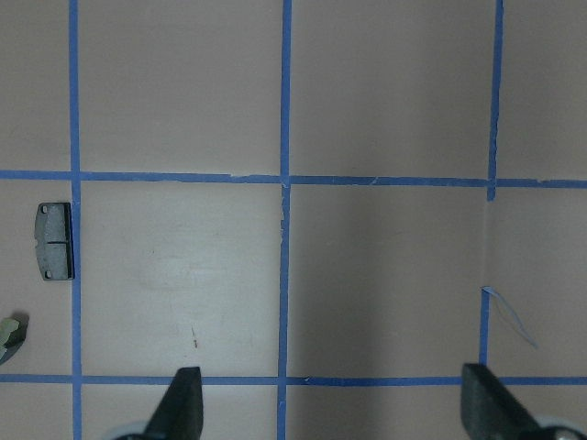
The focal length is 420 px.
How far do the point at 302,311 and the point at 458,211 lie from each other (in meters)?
0.22

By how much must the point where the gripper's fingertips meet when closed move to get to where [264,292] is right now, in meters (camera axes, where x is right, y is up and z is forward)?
(-0.051, -0.028, 0.339)

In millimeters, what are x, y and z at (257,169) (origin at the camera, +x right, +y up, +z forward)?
(-47, 58, 490)

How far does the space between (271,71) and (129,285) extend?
0.30 metres

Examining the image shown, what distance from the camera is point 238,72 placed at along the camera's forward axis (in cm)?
48.3

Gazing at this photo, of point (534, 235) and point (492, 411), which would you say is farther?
point (534, 235)

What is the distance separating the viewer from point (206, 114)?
0.48 meters

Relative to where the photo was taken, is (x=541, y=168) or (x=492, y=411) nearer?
(x=492, y=411)

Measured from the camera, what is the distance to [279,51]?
0.48 meters

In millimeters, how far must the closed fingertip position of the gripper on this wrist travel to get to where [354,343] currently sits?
361

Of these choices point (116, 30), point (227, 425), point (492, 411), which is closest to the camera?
point (492, 411)

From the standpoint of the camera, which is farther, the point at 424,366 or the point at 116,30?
the point at 424,366

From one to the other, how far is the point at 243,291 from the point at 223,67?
0.848 feet

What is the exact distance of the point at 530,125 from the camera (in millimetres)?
496

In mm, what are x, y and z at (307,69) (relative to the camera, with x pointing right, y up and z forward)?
(12, 172, 485)

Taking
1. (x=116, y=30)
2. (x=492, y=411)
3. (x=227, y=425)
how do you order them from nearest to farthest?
(x=492, y=411)
(x=116, y=30)
(x=227, y=425)

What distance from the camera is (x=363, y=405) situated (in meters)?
0.51

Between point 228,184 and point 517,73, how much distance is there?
1.179 feet

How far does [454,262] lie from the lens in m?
0.50

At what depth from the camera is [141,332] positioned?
49.8 cm

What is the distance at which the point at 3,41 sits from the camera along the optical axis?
473 mm

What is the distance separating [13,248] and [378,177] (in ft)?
1.41

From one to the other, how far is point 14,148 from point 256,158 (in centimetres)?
27.5

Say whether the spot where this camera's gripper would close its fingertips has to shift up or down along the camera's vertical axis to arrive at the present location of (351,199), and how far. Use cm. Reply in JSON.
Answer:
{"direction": "up", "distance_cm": 8.2}

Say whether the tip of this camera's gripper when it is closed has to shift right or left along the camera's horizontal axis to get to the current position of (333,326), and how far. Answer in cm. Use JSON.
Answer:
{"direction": "right", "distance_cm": 3.1}

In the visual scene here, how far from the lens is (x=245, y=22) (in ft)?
1.57

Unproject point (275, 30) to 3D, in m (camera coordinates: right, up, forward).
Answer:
(-0.025, 0.214, 0.481)
